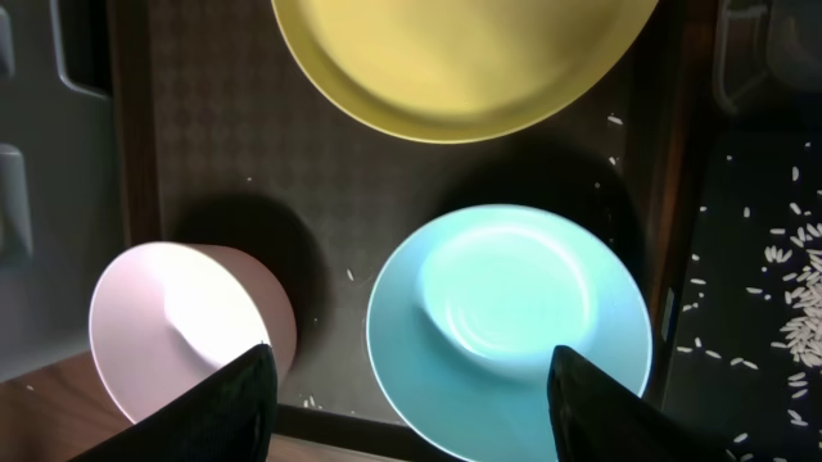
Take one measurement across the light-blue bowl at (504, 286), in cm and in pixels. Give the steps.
Actual size ≈ 11.8 cm
Edge pixels: (398, 411), (610, 250)
Size in pixels = √((610 − 398)² + (411 − 250)²) = 266 px
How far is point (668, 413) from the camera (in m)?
0.21
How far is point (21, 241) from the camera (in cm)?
22.3
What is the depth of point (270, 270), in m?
0.25
